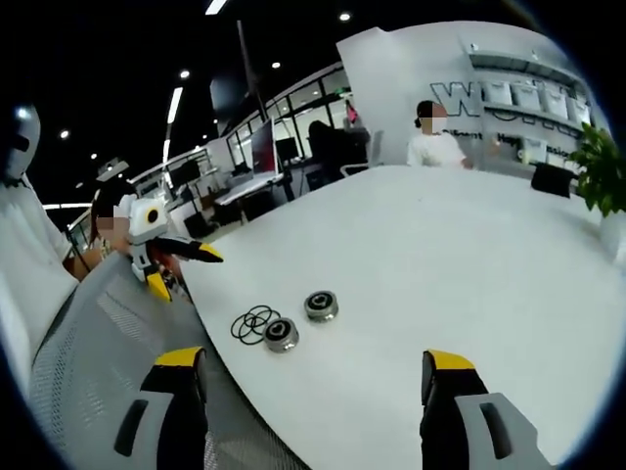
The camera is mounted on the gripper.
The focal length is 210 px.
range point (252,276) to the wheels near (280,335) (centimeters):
18.2
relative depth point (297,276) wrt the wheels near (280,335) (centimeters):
12.7
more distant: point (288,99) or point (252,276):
point (288,99)
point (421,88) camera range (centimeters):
152.8
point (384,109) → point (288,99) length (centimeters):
241.9
